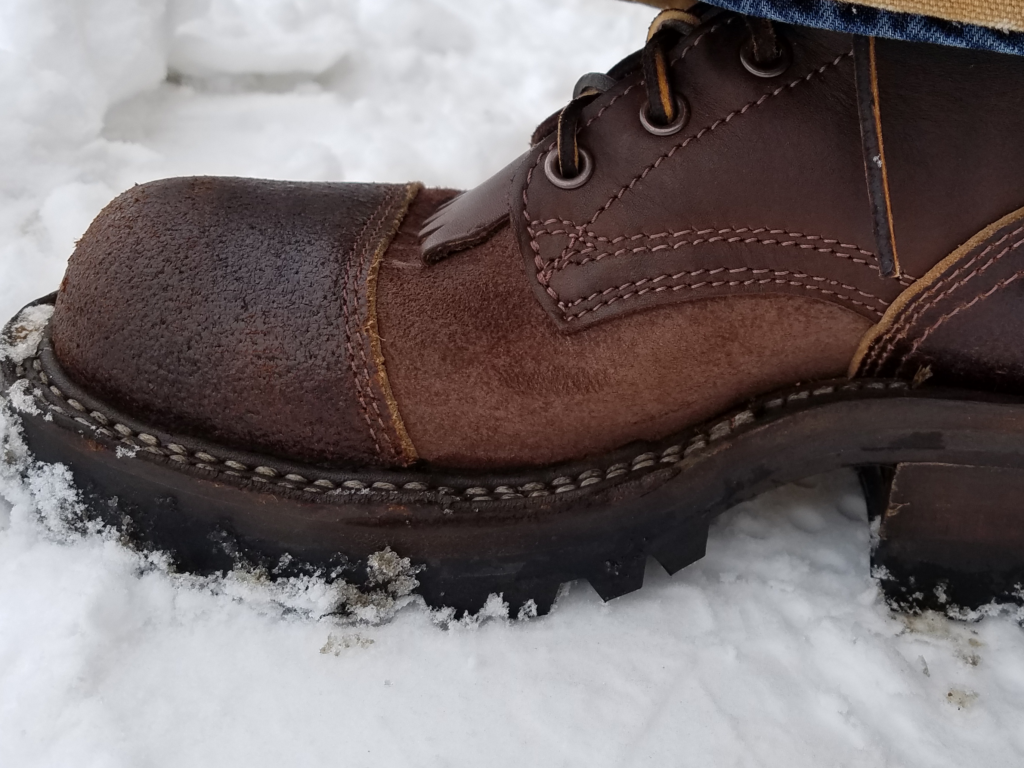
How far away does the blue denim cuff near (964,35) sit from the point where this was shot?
27.6 centimetres
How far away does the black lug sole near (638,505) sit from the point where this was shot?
32.6 centimetres
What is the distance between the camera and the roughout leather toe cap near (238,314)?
32.0 centimetres
